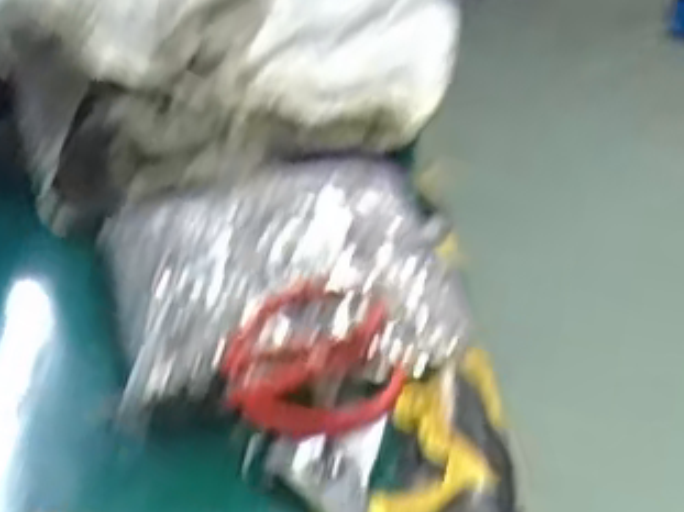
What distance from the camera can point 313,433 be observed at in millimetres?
712

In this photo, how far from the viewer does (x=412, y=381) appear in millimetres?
777

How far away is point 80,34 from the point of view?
957 millimetres

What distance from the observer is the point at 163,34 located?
954 mm

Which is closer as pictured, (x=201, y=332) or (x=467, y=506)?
(x=467, y=506)

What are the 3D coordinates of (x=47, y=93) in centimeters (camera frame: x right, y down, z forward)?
(-23.4, -13.0, 99.7)

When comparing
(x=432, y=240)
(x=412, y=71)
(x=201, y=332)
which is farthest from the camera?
(x=412, y=71)

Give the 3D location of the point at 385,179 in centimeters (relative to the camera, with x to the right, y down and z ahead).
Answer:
(3.3, -5.7, 94.8)

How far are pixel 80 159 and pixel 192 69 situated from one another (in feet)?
0.372

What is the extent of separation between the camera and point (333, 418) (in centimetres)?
71.0

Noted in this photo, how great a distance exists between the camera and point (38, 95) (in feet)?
3.302

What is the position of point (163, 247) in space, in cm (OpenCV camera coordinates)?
(-12.2, -0.6, 86.3)

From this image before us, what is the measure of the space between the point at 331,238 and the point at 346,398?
0.143 meters

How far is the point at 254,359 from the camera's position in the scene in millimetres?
774

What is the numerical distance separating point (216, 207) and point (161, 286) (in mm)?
75

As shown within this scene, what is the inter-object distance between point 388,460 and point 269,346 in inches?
4.53

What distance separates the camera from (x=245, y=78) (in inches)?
40.09

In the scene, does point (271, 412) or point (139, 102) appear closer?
point (271, 412)

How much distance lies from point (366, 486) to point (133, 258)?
28.9 cm

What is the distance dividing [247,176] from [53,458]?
0.818 feet

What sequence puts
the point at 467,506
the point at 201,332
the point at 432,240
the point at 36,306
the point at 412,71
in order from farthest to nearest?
1. the point at 36,306
2. the point at 412,71
3. the point at 432,240
4. the point at 201,332
5. the point at 467,506

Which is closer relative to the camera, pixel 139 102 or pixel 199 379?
pixel 199 379

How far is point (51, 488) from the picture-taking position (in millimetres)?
782
